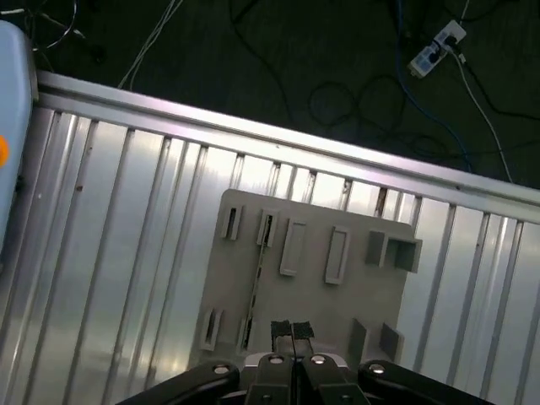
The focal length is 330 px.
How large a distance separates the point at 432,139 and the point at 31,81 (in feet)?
4.025

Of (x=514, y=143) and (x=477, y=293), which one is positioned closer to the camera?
(x=477, y=293)

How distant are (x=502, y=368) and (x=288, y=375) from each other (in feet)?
1.250

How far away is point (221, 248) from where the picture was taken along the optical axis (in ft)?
1.142

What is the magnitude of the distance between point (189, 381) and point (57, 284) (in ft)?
1.048

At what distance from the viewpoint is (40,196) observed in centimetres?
35.0

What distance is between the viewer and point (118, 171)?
356 mm

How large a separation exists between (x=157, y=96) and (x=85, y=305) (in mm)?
992

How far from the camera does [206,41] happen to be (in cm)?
119.7

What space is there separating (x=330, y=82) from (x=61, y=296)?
1.108 meters

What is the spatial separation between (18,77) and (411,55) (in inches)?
49.79

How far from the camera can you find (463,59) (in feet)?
4.010

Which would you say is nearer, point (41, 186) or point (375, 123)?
point (41, 186)

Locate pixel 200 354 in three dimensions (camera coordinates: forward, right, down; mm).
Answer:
(345, -72, 154)

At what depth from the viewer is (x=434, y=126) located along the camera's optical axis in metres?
1.219

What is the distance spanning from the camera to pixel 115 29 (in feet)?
3.912

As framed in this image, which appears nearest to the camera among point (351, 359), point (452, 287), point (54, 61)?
point (351, 359)

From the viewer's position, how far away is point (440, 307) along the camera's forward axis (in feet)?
1.192

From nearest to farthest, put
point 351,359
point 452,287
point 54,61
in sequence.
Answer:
1. point 351,359
2. point 452,287
3. point 54,61

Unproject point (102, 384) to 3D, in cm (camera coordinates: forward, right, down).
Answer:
(34.8, -17.7, 18.8)

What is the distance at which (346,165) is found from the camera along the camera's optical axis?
364mm

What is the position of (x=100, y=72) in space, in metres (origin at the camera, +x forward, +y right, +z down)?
(1.182, -0.605, -0.481)
